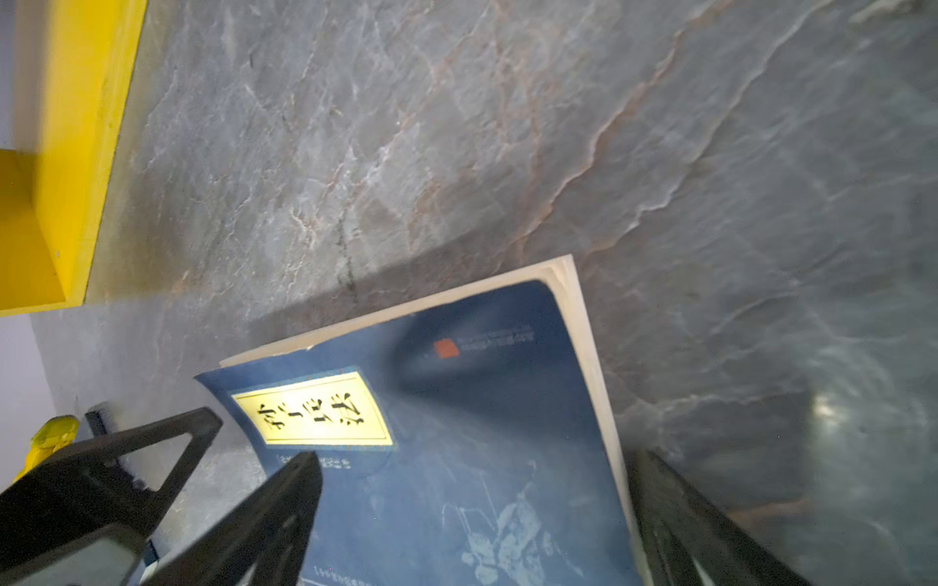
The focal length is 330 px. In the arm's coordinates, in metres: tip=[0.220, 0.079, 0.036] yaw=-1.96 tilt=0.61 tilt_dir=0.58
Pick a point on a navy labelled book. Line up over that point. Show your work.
Navy labelled book: at (444, 397)
Spot straight below the gripper: (485, 450)
Gap right in the image ≈ -0.013 m
Gap up in the image ≈ 0.015 m
Image right, in the arm's axes = (cos(yaw), sin(yaw)) = (cos(-1.96), sin(-1.96)) = (-0.379, -0.925)
Image up, in the arm's axes = (-sin(yaw), cos(yaw)) = (0.925, -0.379)
Move = gap right × image right + gap up × image up = -0.013 × (-0.379, -0.925) + 0.015 × (0.925, -0.379) = (0.019, 0.006) m
New position = tip + move = (0.220, 0.079) + (0.019, 0.006) = (0.239, 0.085) m
Length of the move = √(0.019² + 0.006²) = 0.01992 m
Lined up already (within 0.02 m)? 0.01992 < 0.02, so yes
